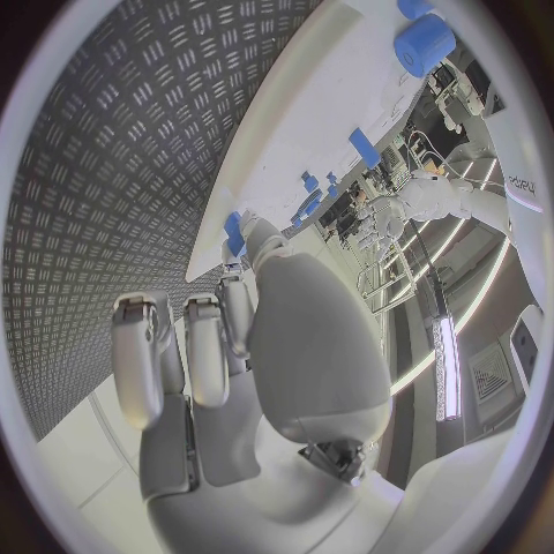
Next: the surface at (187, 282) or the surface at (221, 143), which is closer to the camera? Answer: the surface at (221, 143)
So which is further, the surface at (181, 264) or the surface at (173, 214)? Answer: the surface at (181, 264)
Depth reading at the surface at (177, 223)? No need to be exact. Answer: 9 centimeters
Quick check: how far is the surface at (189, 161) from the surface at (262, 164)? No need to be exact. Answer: 4 centimeters
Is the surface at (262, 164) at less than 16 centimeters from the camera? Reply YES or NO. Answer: YES
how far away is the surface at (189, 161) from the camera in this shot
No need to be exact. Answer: 7 centimeters
